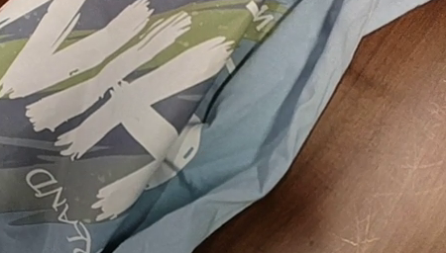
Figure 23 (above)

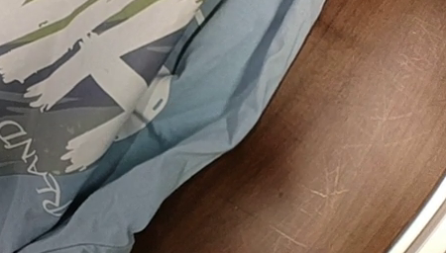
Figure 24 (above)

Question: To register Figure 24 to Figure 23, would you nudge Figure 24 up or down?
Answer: Down

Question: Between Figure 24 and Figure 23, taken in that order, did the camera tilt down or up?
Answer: Up

